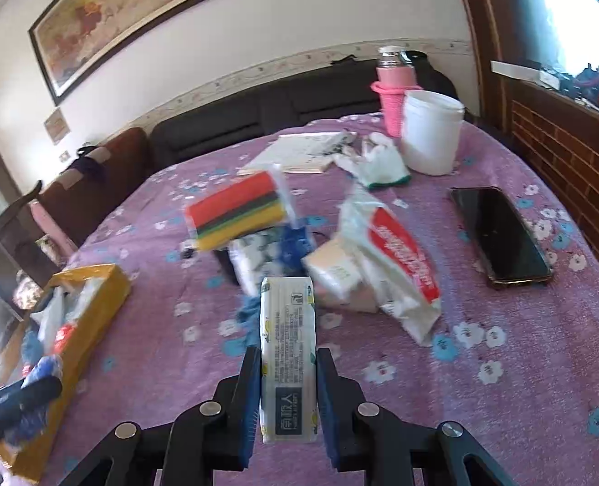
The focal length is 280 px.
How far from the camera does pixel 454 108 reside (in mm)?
292

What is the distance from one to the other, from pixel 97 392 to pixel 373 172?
427 mm

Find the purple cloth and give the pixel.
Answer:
(517, 378)

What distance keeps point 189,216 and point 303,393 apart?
182 mm

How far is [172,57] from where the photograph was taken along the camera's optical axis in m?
1.42

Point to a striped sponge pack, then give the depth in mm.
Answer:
(239, 216), 227 mm

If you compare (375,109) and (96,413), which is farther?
(375,109)

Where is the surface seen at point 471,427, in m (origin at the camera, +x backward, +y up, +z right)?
(-0.123, -0.110, 0.112)

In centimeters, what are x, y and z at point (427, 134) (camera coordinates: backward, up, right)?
(-32.1, 14.7, 16.8)

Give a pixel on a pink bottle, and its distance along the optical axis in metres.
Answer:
(394, 89), 0.427 metres

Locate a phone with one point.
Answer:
(501, 237)

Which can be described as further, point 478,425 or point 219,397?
point 478,425

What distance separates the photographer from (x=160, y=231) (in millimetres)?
427

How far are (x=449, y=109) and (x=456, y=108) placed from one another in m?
0.01

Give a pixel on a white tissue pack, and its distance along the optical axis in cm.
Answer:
(288, 360), 10.1 cm

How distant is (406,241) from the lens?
7.33 inches

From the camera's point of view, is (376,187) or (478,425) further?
(376,187)

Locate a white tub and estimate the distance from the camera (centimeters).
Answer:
[433, 132], 31.6 centimeters

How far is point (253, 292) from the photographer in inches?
8.65

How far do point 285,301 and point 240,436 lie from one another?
6.2cm

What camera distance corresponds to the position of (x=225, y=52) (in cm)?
141.1

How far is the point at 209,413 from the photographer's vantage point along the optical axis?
0.07 m

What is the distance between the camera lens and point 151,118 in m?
1.69
